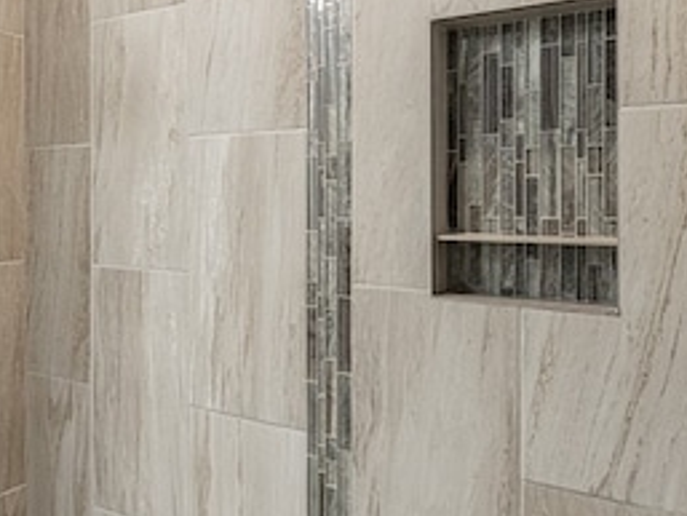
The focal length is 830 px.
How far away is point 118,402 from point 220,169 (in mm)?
550

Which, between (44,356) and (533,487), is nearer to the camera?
(533,487)

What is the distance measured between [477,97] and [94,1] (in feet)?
2.84

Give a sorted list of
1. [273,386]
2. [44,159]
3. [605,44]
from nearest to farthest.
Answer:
1. [605,44]
2. [273,386]
3. [44,159]

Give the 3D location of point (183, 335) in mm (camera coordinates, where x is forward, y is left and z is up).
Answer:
(1609, 318, -149)

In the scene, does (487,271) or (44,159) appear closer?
(487,271)

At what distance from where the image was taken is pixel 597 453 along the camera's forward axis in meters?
1.22

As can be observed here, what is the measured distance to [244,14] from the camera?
1485 millimetres

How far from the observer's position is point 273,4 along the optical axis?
4.75 feet

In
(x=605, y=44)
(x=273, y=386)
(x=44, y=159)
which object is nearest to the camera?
(x=605, y=44)

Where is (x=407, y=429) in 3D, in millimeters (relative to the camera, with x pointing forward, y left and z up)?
(1370, -94, -269)

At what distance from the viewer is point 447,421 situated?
134cm

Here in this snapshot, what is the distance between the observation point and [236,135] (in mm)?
1515

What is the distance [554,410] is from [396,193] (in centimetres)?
39

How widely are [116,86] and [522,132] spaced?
84 centimetres

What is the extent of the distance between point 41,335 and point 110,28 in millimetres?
703

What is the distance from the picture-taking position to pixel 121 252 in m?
1.68

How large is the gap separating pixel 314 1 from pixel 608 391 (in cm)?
77

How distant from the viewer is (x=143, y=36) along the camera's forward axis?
1615 mm

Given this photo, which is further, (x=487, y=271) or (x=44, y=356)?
(x=44, y=356)

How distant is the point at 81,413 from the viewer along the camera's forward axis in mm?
1766

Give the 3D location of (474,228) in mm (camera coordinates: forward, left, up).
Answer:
(1340, -198, 49)

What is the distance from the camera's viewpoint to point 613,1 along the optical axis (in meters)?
1.18
